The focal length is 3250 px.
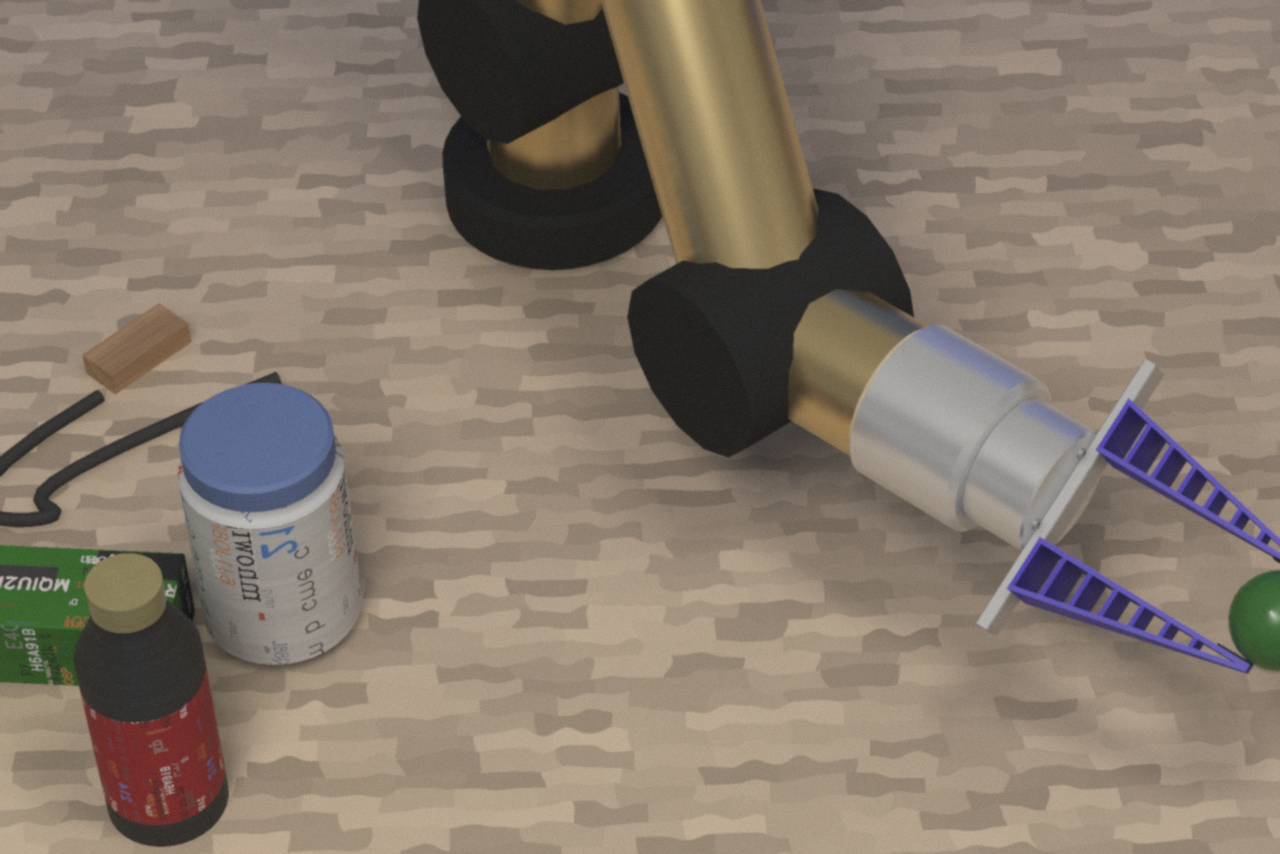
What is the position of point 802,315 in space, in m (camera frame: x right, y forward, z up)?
(0.068, 1.356, 0.047)

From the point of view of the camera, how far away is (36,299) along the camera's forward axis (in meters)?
1.571

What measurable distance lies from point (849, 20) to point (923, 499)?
448 millimetres

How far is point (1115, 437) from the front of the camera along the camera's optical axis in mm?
1312

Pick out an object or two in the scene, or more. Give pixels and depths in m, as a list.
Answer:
- jar (269,523): 1.336 m
- block (137,348): 1.528 m

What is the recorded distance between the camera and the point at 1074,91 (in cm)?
166.1

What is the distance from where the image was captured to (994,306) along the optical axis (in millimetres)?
1552

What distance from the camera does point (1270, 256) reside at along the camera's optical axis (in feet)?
5.157

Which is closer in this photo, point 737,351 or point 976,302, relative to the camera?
point 737,351

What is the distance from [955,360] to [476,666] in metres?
0.250

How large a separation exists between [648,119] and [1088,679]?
304mm

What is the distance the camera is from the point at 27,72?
5.550 ft

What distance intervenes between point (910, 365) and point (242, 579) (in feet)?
0.961

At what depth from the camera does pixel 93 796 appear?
135.8 cm

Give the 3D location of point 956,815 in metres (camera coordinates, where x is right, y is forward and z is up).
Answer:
(0.131, 1.341, -0.160)

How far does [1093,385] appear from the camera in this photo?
1513 mm

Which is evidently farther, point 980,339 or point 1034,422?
point 980,339

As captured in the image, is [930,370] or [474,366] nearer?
[930,370]
